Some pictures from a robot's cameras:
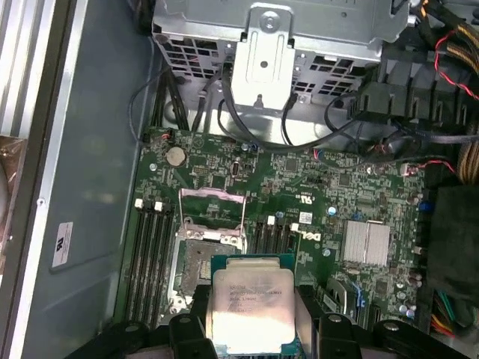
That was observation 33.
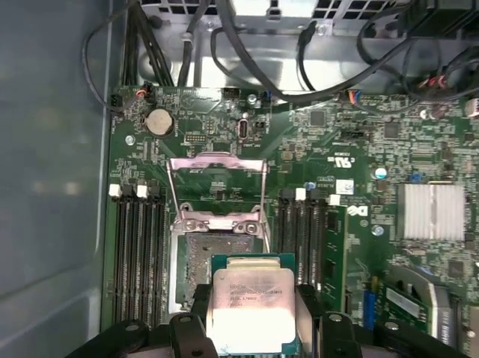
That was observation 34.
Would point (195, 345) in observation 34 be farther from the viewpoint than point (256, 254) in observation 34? no
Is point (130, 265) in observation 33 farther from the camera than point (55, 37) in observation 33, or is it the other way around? point (130, 265) in observation 33
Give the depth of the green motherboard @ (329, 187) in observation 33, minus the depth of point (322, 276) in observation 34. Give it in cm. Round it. 10 centimetres
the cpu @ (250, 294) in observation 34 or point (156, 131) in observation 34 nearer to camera the cpu @ (250, 294) in observation 34
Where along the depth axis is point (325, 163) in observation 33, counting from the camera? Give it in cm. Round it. 32 centimetres
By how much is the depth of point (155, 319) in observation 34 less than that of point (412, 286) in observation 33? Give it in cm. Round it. 8 centimetres
